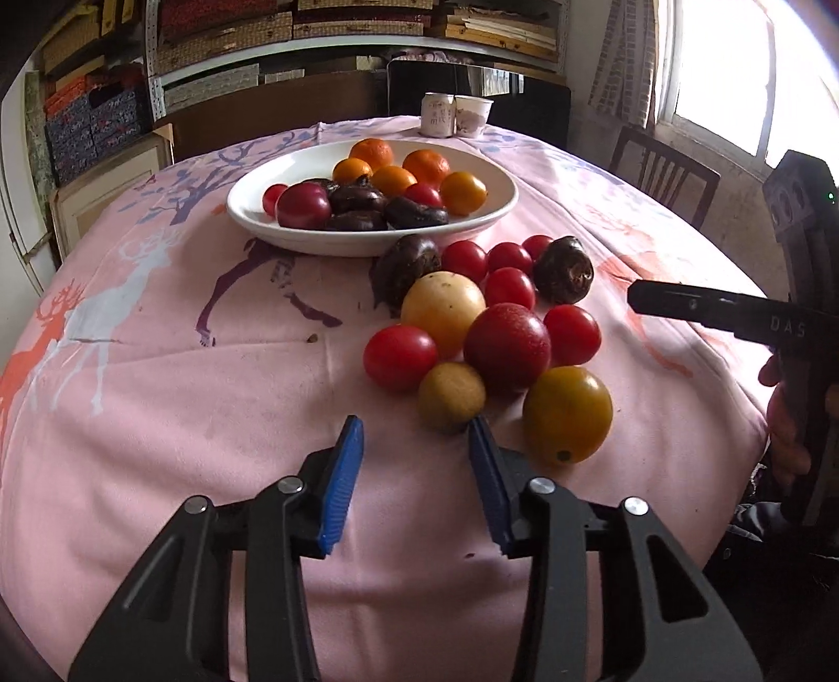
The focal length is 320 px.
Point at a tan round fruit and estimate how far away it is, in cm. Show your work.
Location: (452, 394)
Opposite edges: (452, 362), (452, 433)
Span in the image = 433 - 362 = 71 px
Actual span ≈ 2.7 cm
Distance = focal length * actual span / span in the image = 320 * 2.7 / 71 = 12.2 cm
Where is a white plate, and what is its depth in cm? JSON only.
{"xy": [315, 162], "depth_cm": 31.4}
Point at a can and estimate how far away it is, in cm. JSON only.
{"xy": [438, 105], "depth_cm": 46.9}
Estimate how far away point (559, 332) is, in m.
0.15
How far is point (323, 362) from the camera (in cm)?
15.4
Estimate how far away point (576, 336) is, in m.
0.14
